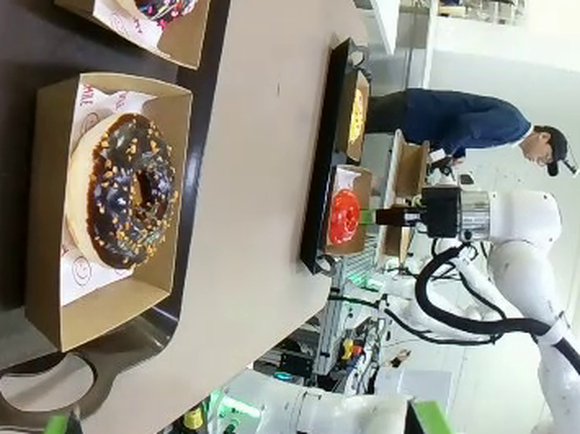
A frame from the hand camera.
**Question:** Is the camera closer to the spot at [353, 369] than to the spot at [126, 111]?
**Answer:** no

**Question:** From where the camera sits, does the chocolate donut at [131, 190] lie nearer than the spot at [495, 62]?
**Answer:** yes

**Question:** Given 50 cm, is the spot at [15, 380] nearer the camera than that?
**Answer:** yes

**Question:** Give me the direct distance from the spot at [157, 124] to the chocolate donut at [131, 190]. In cm, please.
**Answer:** 7.1

**Question:** What distance separates the spot at [126, 111] from the spot at [270, 397] in cm?
**Answer:** 85.6

**Question:** Work out how far the spot at [191, 268] is from the camera's viewpoint. In cm, please.
**Answer:** 53.1

**Question:** what is distance of the spot at [270, 397] to the camera
In cm, please.
**Answer:** 110.3

